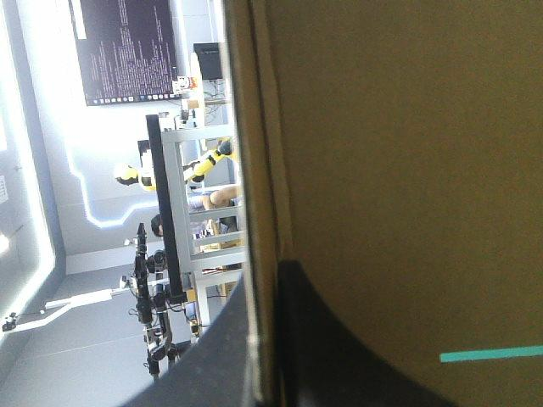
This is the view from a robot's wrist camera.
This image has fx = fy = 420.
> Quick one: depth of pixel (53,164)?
465.5 centimetres
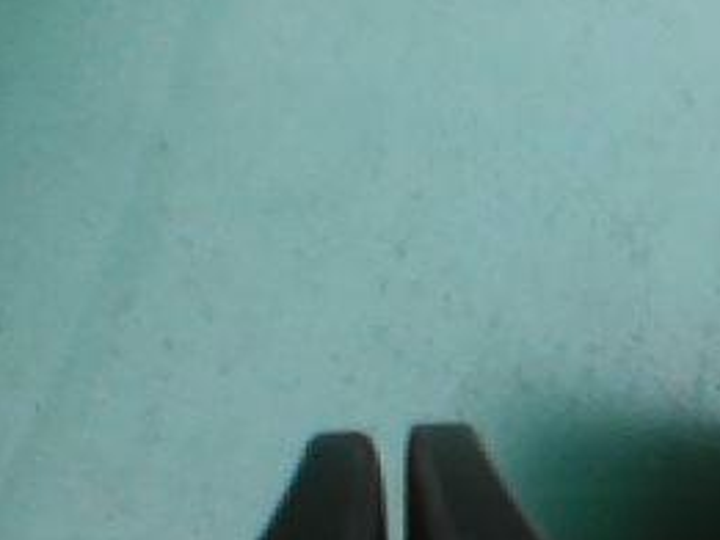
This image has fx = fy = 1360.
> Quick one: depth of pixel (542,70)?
36.3 centimetres
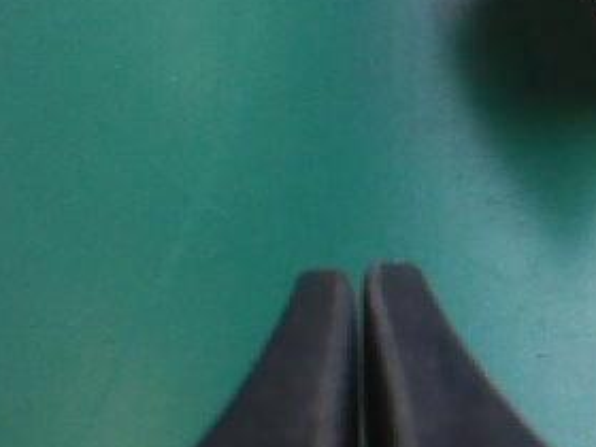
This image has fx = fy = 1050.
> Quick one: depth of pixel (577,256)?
33.8 centimetres
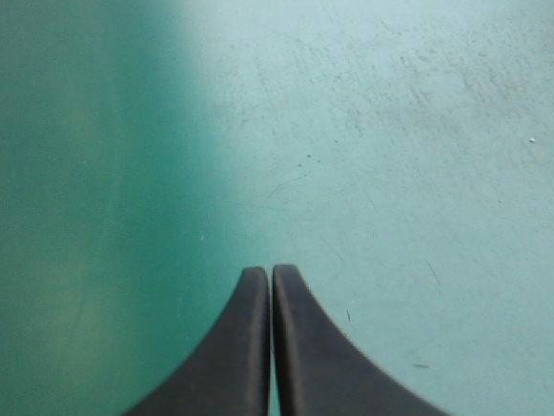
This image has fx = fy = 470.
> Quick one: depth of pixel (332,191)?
37.4 centimetres
